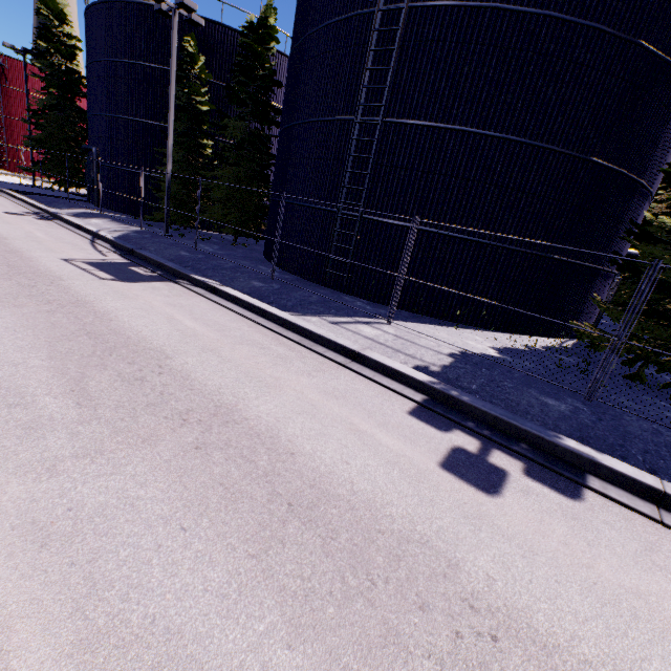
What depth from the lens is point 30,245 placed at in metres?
10.8

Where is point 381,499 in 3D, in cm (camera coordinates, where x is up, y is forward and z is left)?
(-180, 367, -50)

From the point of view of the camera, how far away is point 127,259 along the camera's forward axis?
11.7 meters

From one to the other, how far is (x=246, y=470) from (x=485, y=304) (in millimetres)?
10877

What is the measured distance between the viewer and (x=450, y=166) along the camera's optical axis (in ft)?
35.6

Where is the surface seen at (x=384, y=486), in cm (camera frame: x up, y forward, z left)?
(-174, 386, -56)

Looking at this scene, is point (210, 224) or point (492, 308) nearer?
point (492, 308)

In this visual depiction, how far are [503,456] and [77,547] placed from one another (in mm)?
5064

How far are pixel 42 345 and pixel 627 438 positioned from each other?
1026 centimetres

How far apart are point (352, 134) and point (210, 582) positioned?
12646mm

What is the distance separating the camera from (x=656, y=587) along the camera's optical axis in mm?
3326

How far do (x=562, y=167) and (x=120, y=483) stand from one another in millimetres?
13736

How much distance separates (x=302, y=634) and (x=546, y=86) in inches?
542

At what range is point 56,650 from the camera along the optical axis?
2.01 metres

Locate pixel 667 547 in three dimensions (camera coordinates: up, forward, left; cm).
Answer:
(-245, 387, -383)

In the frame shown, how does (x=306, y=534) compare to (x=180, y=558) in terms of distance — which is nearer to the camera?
(x=180, y=558)

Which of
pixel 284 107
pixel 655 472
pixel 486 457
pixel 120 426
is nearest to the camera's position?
pixel 120 426

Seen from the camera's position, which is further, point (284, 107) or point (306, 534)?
point (284, 107)

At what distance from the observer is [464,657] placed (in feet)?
7.93

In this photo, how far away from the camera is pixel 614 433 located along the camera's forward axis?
6.34 metres

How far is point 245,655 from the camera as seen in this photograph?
7.13 ft

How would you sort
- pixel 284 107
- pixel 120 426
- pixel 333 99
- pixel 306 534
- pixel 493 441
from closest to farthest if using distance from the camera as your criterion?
pixel 306 534, pixel 120 426, pixel 493 441, pixel 333 99, pixel 284 107

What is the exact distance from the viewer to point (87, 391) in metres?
4.39
